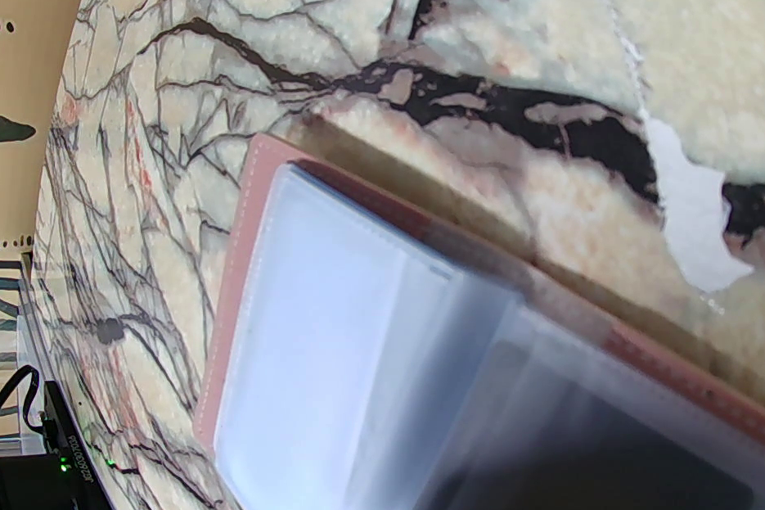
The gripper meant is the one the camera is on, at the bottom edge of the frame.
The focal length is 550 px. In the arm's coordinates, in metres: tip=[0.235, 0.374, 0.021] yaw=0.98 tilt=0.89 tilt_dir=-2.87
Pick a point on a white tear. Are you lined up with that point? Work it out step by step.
White tear: pixel (689, 188)
Where the gripper would land if lowered straight down: (445, 485)
Gap right in the picture ≈ 0.043 m
Gap up in the picture ≈ 0.056 m
Picture right, in the arm's axes = (cos(yaw), sin(yaw)) = (cos(0.98), sin(0.98)) = (0.557, 0.830)
Picture up, in the arm's axes = (-sin(yaw), cos(yaw)) = (-0.830, 0.557)
Move = gap right · picture right + gap up · picture up = 0.043 · (0.557, 0.830) + 0.056 · (-0.830, 0.557) = (-0.023, 0.067) m
Target = tip + move = (0.235, 0.374) + (-0.023, 0.067) = (0.212, 0.441) m
Distance to move = √((-0.023)² + 0.067²) = 0.071 m
Lined up (within 0.02 m)? 0.071 ≥ 0.02, so no
